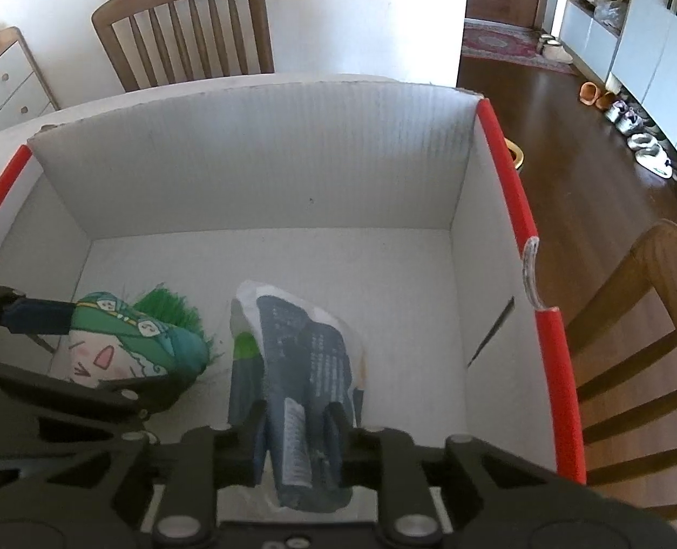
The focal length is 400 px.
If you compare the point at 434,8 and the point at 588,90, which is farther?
the point at 588,90

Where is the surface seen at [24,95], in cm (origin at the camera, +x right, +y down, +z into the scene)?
(-91.3, -57.9, 84.2)

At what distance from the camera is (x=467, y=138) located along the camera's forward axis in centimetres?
20.3

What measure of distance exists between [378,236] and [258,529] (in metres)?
0.227

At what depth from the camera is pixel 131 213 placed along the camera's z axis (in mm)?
256

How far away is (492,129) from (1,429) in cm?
21.6

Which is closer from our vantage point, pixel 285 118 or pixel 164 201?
pixel 285 118

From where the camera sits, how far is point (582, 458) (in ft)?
0.303

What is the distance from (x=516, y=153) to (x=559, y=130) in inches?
34.25

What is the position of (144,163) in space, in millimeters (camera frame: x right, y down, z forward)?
(-117, -72, 222)

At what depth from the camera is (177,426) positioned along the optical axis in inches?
7.85

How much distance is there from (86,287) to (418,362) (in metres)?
0.235

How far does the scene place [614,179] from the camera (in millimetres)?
1407

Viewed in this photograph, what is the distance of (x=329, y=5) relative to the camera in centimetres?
89.6

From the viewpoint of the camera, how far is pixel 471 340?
0.204 m

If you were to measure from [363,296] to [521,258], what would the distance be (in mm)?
119

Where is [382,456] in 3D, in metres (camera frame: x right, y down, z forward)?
(0.010, 0.040, 0.082)

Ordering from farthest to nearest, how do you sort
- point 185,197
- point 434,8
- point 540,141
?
1. point 540,141
2. point 434,8
3. point 185,197

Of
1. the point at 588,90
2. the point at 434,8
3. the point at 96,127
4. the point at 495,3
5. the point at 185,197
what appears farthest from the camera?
the point at 495,3

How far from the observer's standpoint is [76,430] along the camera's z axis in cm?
9.3

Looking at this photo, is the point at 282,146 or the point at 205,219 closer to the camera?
the point at 282,146

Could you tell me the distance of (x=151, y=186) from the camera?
23.8cm

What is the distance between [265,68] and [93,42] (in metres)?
0.544
